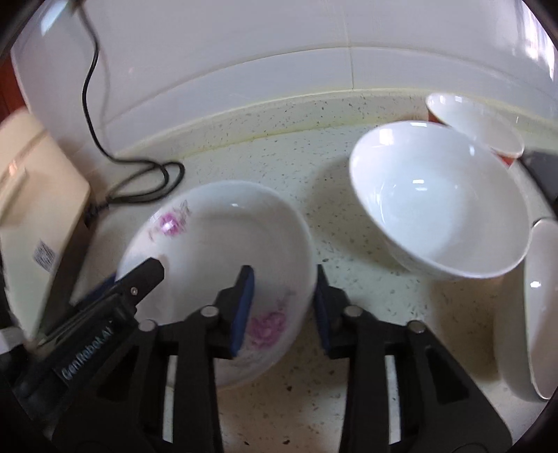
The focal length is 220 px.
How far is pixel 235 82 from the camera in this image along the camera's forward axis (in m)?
0.19

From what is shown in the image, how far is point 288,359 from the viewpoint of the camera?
0.287 feet

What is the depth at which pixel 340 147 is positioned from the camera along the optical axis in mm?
175

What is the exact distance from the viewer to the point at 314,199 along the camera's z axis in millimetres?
144

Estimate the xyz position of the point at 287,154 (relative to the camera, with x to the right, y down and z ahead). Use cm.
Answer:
(0.6, -5.9, 18.3)

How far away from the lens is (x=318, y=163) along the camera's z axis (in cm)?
16.7

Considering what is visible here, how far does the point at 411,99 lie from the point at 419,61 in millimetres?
51

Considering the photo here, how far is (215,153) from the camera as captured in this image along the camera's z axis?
0.701ft

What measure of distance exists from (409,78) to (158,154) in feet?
1.05

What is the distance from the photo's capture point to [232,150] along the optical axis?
20.7 centimetres

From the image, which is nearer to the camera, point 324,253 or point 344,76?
point 324,253

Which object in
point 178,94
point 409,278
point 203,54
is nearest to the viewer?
point 409,278

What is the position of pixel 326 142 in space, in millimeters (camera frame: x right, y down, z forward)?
(41, -71, 183)

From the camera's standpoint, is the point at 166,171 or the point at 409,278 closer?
the point at 409,278

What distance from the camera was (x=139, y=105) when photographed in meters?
0.19

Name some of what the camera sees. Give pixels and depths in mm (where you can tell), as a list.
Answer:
- red-bottomed bowl [477,122]
- plain white bowl [439,205]: 108 mm

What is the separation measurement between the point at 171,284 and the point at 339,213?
0.12m

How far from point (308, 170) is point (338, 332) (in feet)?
0.41
